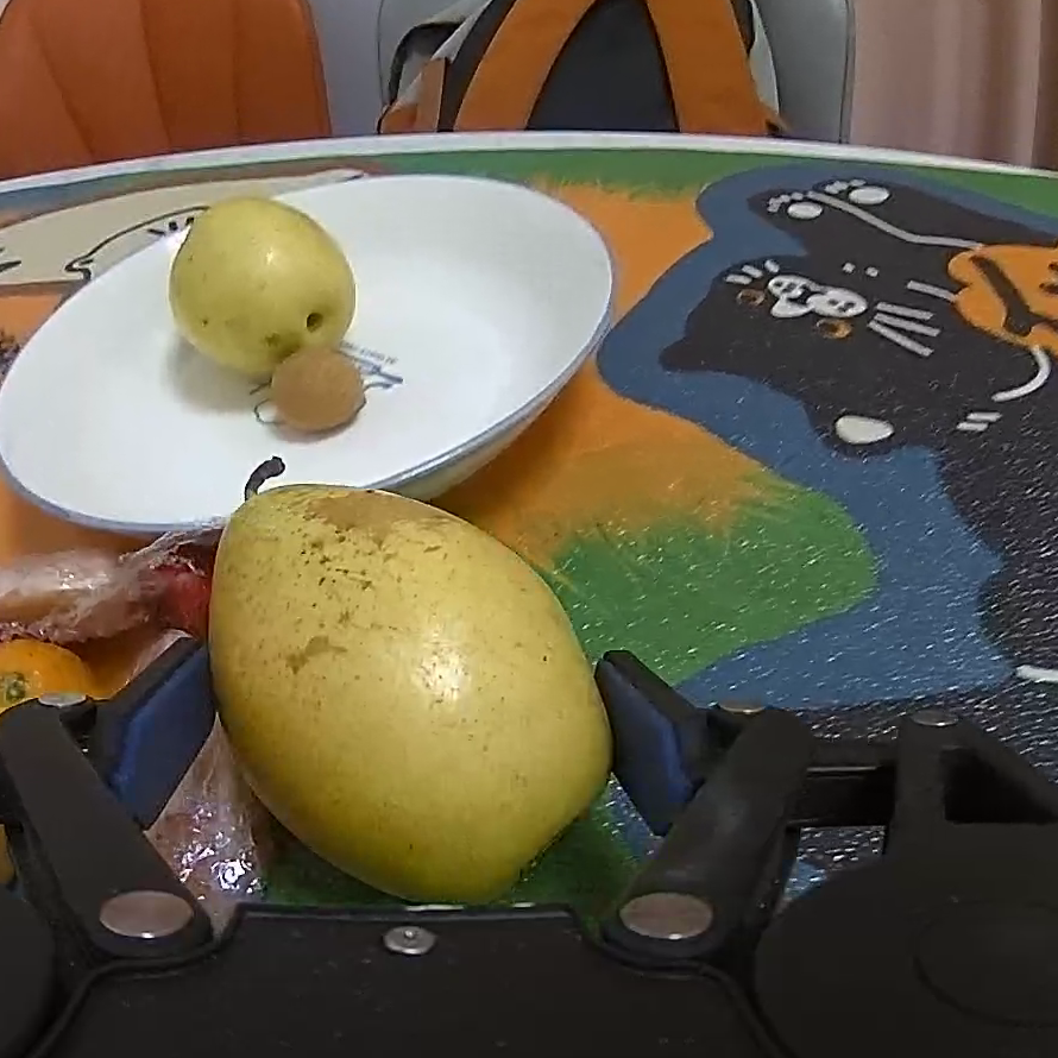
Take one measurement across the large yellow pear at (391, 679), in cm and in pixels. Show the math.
True span ≈ 5.1 cm
Opposite edges: (269, 807), (513, 552)
Span in pixels = √((513 − 269)² + (807 − 552)²) = 353 px
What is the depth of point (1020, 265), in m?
0.293
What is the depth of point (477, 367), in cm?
28.8
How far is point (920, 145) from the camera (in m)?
1.273
